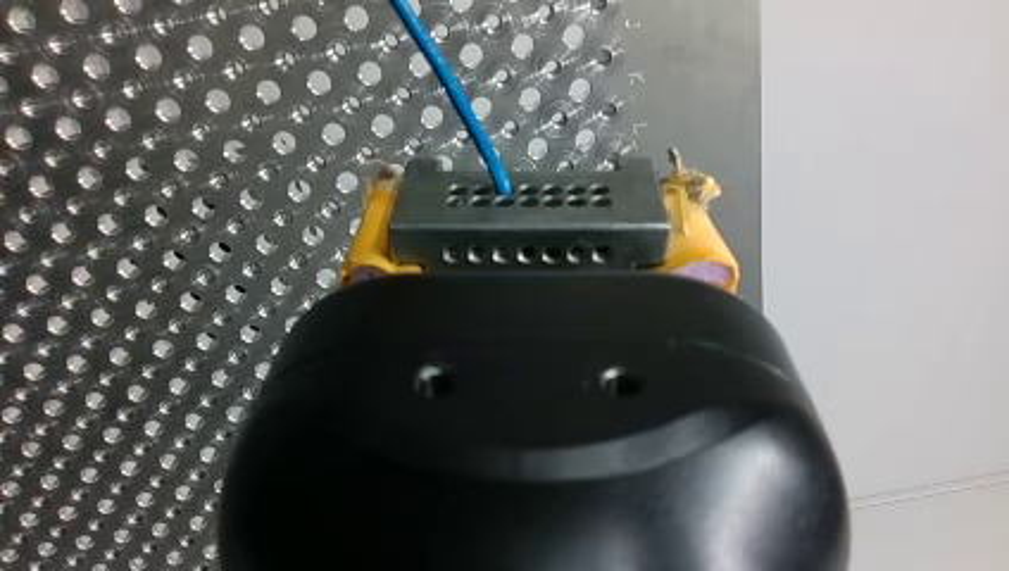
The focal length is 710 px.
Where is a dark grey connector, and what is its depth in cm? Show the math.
Pixel: (524, 212)
Edge pixels: (391, 215), (667, 215)
Apparent span = 667 - 391 = 276 px
Real span ~ 4.7 cm
Depth = focal length * real span / apparent span = 710 * 4.7 / 276 = 12.1 cm
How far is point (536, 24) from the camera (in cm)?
27.5
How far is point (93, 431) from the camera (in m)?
0.342
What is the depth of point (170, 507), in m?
0.364
